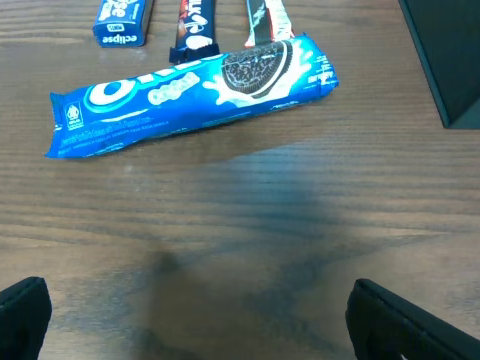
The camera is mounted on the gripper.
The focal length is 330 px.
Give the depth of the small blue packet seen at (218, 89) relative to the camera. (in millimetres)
about 193 mm
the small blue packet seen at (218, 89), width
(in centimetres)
about 4.0 cm
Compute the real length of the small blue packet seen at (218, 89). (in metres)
about 0.170 m
